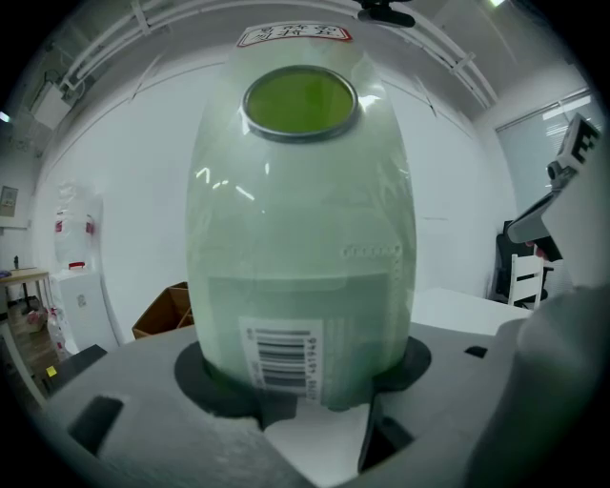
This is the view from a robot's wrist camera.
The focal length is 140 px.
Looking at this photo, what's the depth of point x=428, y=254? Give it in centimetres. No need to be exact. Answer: Approximately 67 centimetres.
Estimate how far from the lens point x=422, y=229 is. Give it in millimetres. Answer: I'd estimate 657 millimetres.
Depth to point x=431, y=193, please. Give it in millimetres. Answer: I'd estimate 669 millimetres.
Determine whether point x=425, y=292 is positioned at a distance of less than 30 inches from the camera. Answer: Yes
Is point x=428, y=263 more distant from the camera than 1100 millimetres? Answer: No
